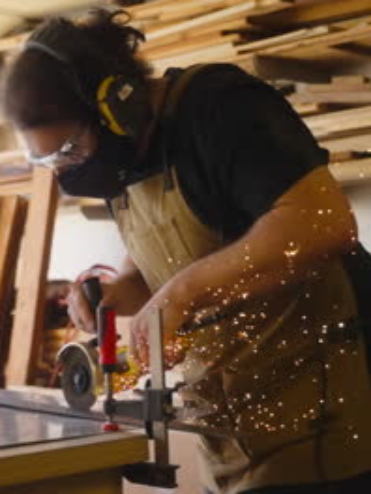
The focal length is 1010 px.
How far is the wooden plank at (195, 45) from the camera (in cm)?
331.2
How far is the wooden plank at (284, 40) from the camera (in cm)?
308.2
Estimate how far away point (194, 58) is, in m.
3.251
